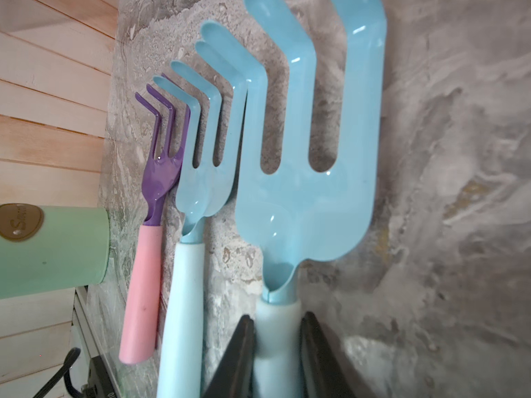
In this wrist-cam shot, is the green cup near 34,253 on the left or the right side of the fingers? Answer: left
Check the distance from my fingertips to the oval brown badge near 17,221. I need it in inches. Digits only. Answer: 13.7
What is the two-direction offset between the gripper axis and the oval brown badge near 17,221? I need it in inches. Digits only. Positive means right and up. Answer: -11.9, -2.1
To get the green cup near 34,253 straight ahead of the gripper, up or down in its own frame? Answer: down
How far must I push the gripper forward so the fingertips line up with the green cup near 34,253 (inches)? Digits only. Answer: 5.7
